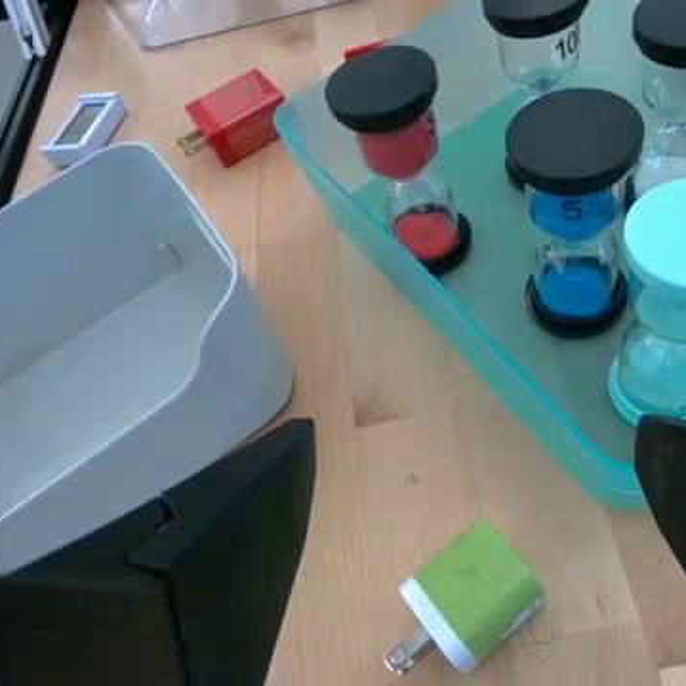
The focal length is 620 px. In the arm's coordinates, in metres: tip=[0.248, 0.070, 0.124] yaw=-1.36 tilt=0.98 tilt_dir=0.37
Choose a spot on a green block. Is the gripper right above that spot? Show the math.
Green block: pixel (471, 589)
Going straight down, the gripper lands at: (535, 590)
Offset right in the image ≈ -0.020 m
Offset up in the image ≈ 0.001 m
Image right, in the arm's axes = (cos(yaw), sin(yaw)) = (cos(-1.36), sin(-1.36)) = (0.209, -0.978)
Image up, in the arm's axes = (-sin(yaw), cos(yaw)) = (0.978, 0.209)
Move = offset right × image right + offset up × image up = -0.020 × (0.209, -0.978) + 0.001 × (0.978, 0.209) = (-0.003, 0.020) m
Goal = tip + move = (0.248, 0.070) + (-0.003, 0.020) = (0.245, 0.090) m
Length of the move = √((-0.003)² + 0.020²) = 0.02022 m
Lined up (within 0.02 m)? 0.02022 ≥ 0.02, so no
